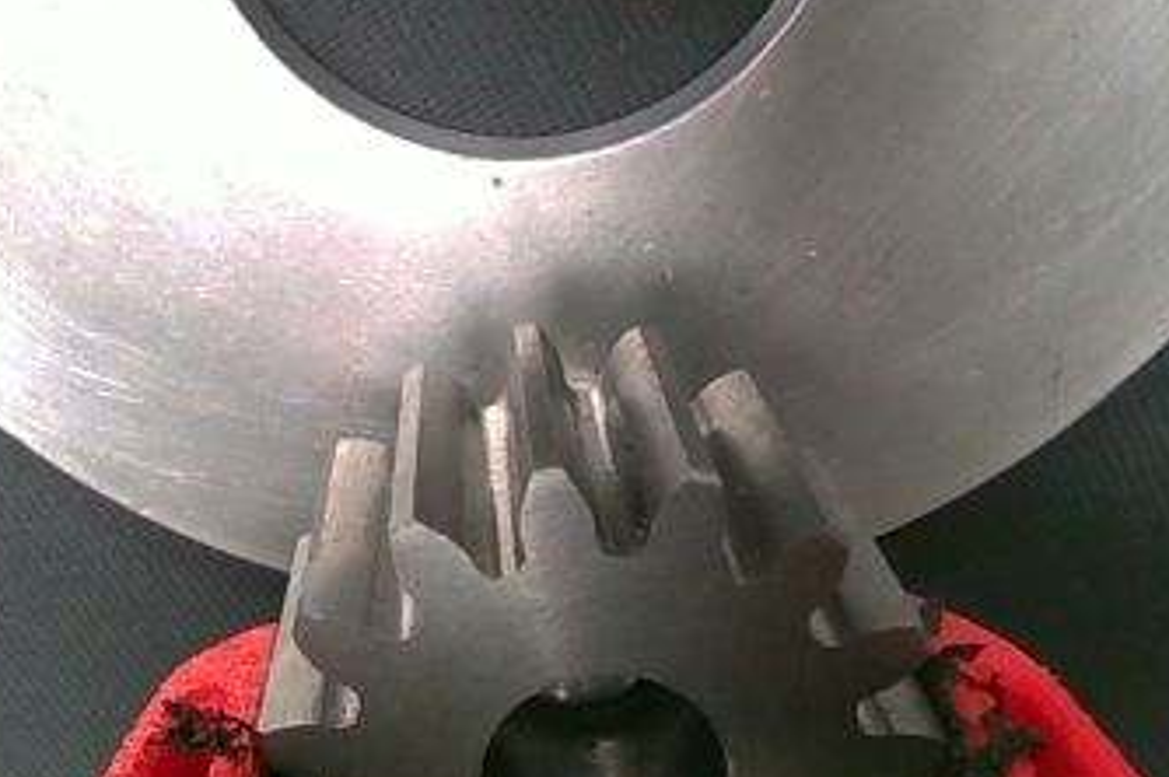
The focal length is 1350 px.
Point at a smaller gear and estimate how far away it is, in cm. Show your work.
Location: (495, 701)
Edge pixels: (264, 730), (917, 625)
Span in the image = √((917 - 264)² + (730 - 625)²) = 661 px
True span ≈ 3.8 cm
Depth = focal length × true span / span in the image = 1350 × 3.8 / 661 = 7.8 cm
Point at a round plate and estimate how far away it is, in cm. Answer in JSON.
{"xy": [1069, 40], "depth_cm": 10.7}
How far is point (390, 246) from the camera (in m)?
0.11
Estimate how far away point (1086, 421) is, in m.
0.12
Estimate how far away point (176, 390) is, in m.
0.12
